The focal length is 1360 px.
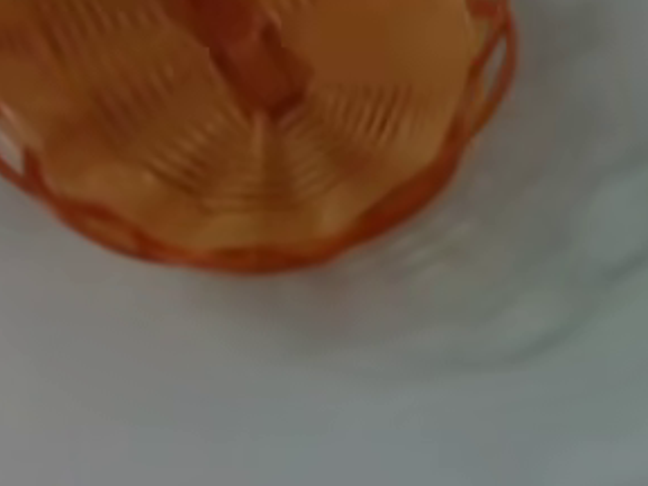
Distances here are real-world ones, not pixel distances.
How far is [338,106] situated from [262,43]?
0.028 metres

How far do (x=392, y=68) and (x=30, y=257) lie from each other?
98mm

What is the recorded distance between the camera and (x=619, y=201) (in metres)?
0.317

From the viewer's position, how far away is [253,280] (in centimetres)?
32.5

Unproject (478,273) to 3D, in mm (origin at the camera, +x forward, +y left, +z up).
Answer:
(316, -36, -7)

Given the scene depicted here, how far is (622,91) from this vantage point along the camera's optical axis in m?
0.329

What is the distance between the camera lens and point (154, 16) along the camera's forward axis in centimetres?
34.5

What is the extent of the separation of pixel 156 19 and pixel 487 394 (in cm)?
12.5

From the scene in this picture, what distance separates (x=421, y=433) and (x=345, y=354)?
26 millimetres

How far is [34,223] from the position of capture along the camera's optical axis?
341 millimetres

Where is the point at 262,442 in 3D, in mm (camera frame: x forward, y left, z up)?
(308, 14, -45)

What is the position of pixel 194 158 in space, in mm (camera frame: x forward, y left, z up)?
(325, 30, 20)

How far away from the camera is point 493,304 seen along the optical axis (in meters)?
0.312

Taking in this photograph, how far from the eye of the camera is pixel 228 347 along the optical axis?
0.319 m

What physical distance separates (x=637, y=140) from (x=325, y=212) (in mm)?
79

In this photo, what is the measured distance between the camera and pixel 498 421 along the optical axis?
301mm

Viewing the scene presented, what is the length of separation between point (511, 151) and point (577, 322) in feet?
0.154

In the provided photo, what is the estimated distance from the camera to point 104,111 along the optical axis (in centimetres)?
33.0
